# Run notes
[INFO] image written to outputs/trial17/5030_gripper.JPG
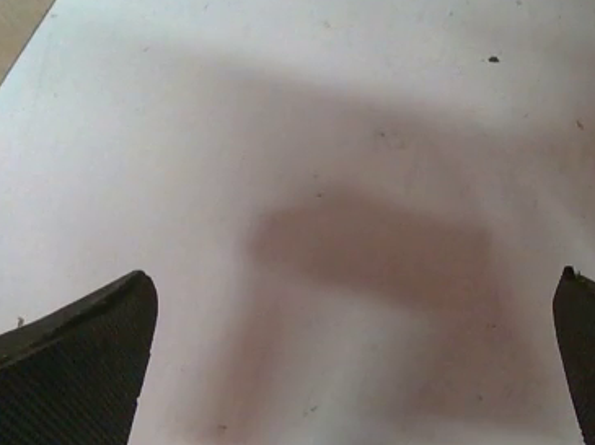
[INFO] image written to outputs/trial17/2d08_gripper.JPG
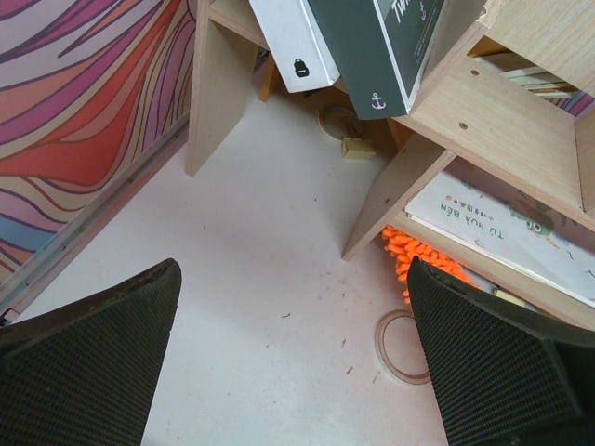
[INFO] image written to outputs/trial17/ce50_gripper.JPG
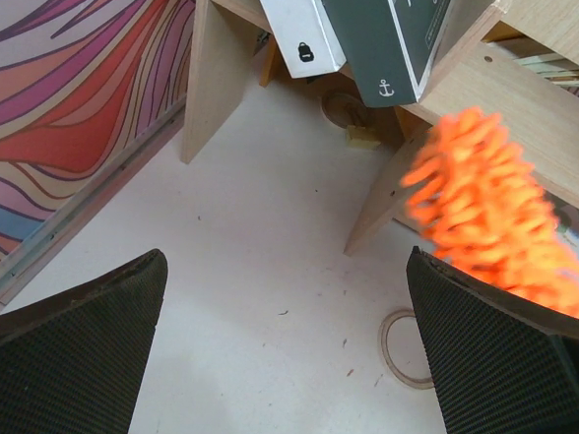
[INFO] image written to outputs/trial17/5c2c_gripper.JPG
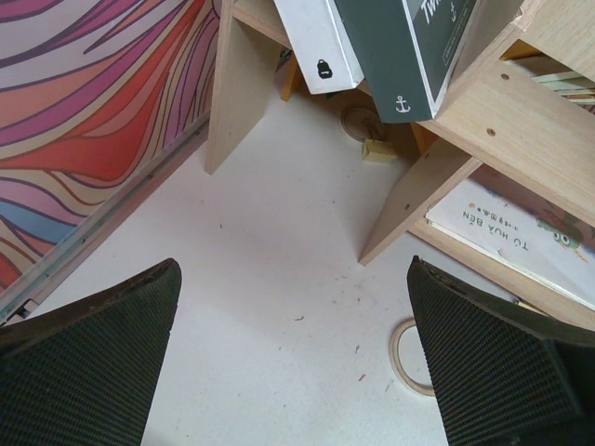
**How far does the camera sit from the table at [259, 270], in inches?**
18.3 inches

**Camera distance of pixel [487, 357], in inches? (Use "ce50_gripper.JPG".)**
3.5 inches

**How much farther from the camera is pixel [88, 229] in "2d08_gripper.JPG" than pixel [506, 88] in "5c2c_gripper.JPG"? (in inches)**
5.2 inches

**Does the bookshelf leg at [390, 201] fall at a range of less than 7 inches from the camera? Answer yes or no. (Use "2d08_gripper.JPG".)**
No

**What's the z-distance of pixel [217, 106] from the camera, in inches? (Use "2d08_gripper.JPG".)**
17.7 inches

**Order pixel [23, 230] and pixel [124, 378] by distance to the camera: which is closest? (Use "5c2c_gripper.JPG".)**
Pixel [124, 378]

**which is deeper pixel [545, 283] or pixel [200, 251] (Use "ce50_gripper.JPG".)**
Pixel [200, 251]

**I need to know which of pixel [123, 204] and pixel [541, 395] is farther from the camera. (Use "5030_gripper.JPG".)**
Pixel [123, 204]

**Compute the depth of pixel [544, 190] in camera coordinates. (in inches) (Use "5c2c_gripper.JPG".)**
11.9 inches

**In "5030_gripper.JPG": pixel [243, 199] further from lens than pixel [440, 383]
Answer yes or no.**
Yes

